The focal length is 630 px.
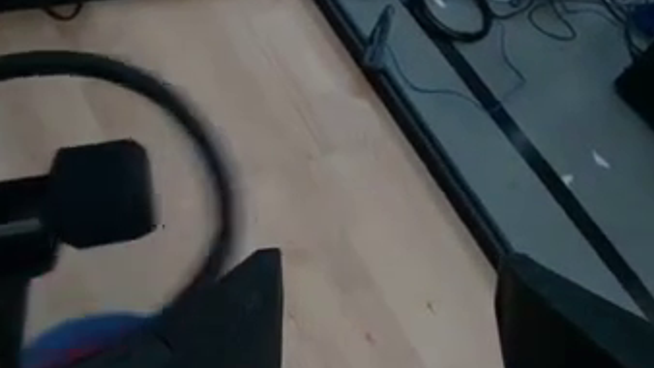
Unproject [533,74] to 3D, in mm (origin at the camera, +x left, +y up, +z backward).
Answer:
(-684, 364, -2087)

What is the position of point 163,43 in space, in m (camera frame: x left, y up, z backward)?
(0.171, 0.147, -0.652)

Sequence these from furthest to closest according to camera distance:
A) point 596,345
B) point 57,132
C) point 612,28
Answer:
1. point 612,28
2. point 57,132
3. point 596,345

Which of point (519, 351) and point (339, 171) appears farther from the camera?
point (339, 171)

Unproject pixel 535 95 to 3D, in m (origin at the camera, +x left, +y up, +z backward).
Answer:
(-0.670, 0.284, -2.026)

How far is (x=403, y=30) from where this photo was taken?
6.565 feet

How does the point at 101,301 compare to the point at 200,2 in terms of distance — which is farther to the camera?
the point at 200,2

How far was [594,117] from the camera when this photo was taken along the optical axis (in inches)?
81.34

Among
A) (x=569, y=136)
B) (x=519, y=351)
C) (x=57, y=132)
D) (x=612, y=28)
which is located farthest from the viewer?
(x=612, y=28)

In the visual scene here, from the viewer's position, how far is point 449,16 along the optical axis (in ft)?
6.916

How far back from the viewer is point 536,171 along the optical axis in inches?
72.22

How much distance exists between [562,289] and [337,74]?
2.087ft

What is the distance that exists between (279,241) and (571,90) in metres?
1.798

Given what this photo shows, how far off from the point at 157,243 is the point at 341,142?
222 mm

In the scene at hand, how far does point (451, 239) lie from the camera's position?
63.2 centimetres

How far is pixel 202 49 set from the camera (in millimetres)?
666

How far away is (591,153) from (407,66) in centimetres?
63.5

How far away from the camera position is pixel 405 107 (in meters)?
0.697

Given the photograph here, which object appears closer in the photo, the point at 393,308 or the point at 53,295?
the point at 53,295

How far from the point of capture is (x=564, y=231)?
5.711 ft

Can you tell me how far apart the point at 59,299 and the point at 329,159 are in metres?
0.285

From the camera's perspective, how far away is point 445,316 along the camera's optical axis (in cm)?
58.1

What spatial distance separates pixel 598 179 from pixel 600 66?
53.5 centimetres
